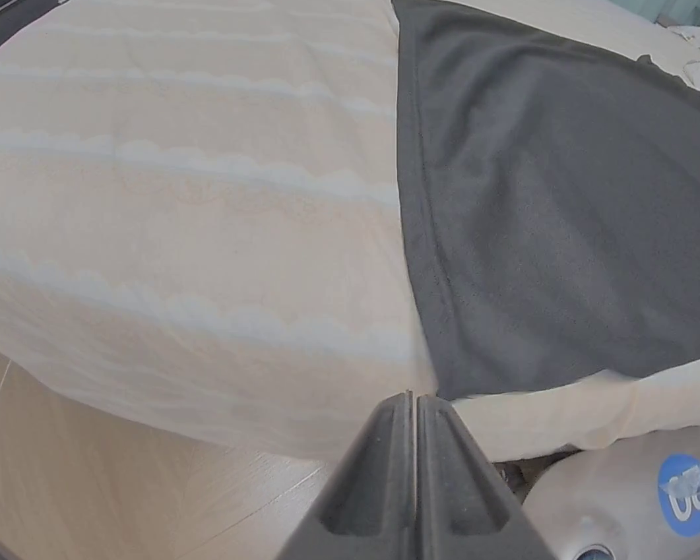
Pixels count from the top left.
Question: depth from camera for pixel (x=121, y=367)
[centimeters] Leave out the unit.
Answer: 19.3

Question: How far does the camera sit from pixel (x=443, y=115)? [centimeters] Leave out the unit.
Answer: 20.0

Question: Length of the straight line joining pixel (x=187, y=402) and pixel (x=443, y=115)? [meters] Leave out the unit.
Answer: 0.251

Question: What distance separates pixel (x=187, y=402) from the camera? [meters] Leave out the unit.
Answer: 0.216

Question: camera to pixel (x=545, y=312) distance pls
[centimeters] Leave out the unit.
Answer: 14.4

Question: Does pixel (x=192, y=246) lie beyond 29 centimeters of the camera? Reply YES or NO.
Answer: NO

